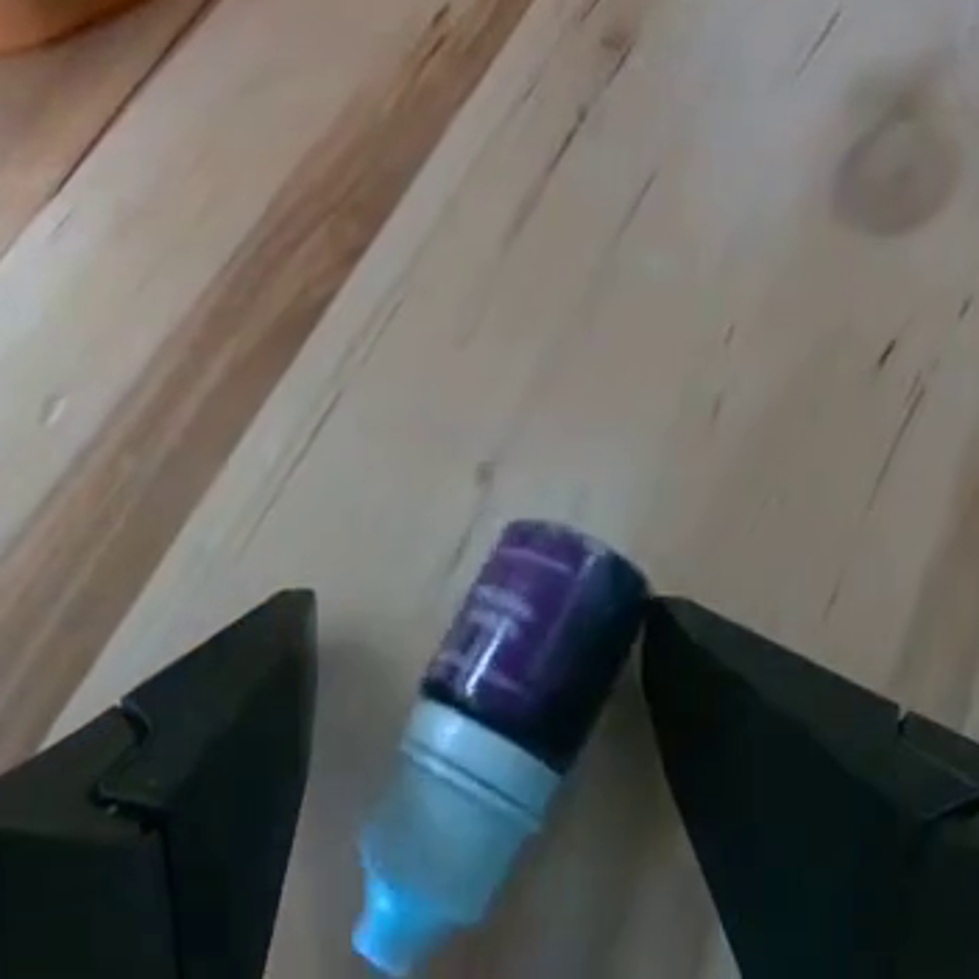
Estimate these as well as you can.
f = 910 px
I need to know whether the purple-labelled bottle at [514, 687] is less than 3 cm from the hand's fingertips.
yes
